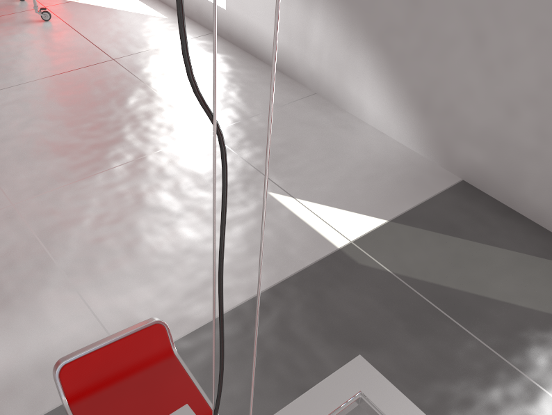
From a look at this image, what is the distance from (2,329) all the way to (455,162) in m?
3.06

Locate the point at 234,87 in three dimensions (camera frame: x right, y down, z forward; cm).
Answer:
(-35, -102, 520)

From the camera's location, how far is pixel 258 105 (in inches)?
196

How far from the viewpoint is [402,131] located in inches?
182

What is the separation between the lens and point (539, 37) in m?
3.53

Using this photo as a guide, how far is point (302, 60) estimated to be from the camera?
17.0ft

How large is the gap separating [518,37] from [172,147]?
7.82ft

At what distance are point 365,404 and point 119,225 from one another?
2.38 m

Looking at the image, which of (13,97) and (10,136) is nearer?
(10,136)

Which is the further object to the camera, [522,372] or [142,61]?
[142,61]

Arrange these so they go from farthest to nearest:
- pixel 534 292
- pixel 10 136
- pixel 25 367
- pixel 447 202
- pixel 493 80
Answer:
pixel 10 136
pixel 447 202
pixel 493 80
pixel 534 292
pixel 25 367

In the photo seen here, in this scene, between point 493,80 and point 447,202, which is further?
point 447,202

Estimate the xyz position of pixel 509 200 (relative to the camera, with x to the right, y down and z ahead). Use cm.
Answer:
(153, -5, 411)

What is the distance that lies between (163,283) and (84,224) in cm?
72

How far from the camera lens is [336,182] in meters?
4.22

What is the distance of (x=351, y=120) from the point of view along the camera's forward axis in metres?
4.88

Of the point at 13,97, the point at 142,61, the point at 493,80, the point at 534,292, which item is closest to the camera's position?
the point at 534,292

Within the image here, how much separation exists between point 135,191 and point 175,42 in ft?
7.66

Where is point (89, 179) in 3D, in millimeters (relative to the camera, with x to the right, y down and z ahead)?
(-1245, -183, 4068)

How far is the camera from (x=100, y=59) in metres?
5.46

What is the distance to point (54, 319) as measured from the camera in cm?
314

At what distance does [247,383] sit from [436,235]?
1.60m

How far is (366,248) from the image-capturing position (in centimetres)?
372
